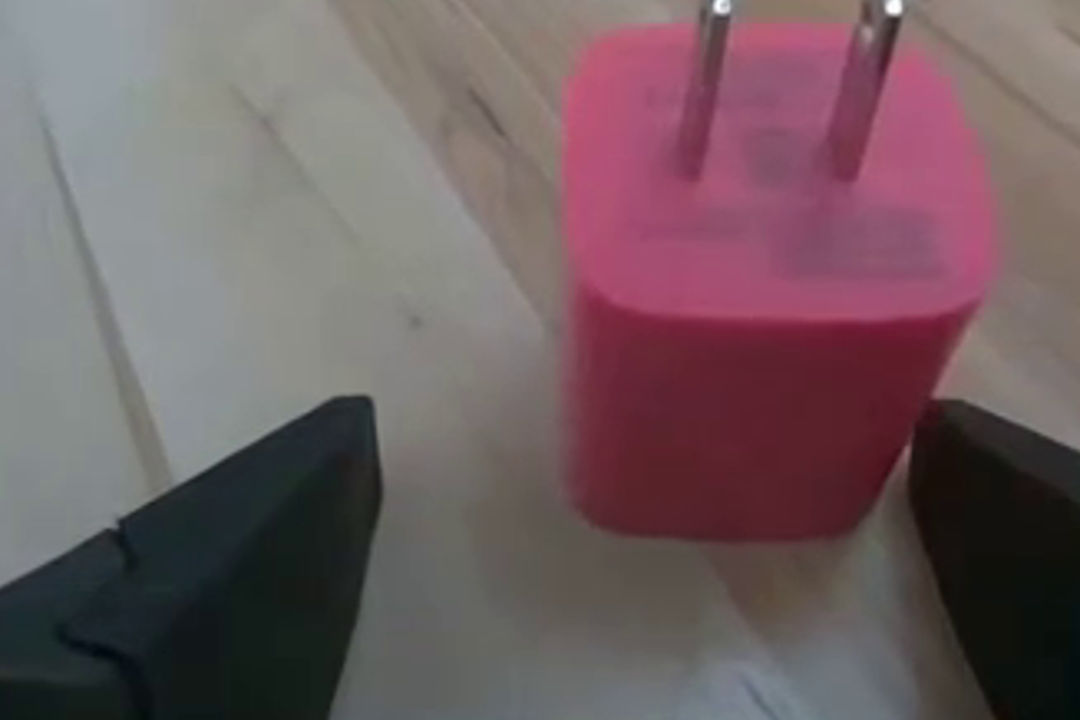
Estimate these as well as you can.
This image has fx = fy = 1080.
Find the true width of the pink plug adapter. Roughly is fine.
3 centimeters
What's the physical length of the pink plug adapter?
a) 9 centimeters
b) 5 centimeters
b) 5 centimeters
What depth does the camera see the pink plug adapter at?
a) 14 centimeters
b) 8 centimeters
b) 8 centimeters
